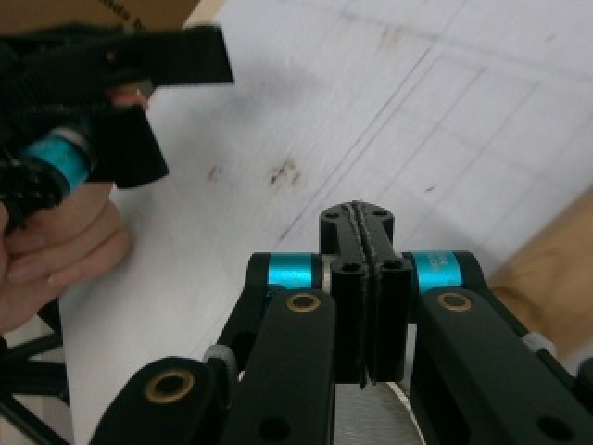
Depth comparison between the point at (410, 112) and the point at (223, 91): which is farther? In terms of distance to the camera, between the point at (410, 112) and the point at (223, 91) the larger belongs to the point at (223, 91).
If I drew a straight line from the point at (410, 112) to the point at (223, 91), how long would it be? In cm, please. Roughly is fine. The point at (410, 112) and the point at (223, 91) are 14 centimeters apart.
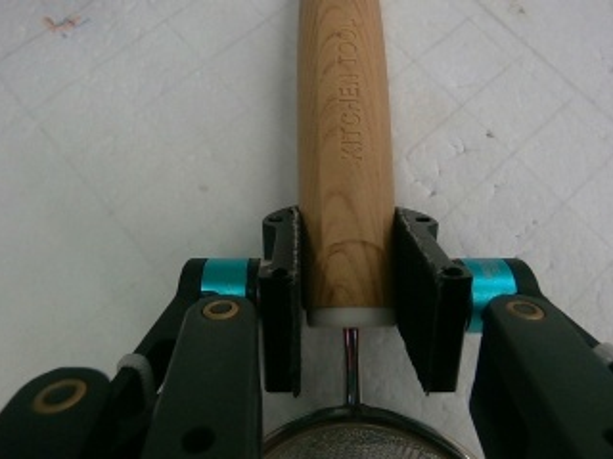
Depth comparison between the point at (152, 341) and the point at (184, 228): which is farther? In terms of distance to the camera, between the point at (152, 341) and the point at (184, 228) the larger belongs to the point at (184, 228).
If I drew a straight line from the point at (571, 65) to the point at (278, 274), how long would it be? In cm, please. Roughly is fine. The point at (571, 65) and the point at (278, 274) are 12 centimeters apart.
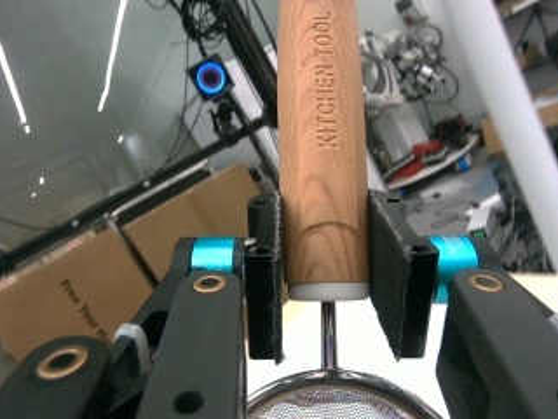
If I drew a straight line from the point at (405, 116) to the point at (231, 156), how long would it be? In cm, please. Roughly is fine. The point at (405, 116) and the point at (231, 156) are 144 centimeters apart.
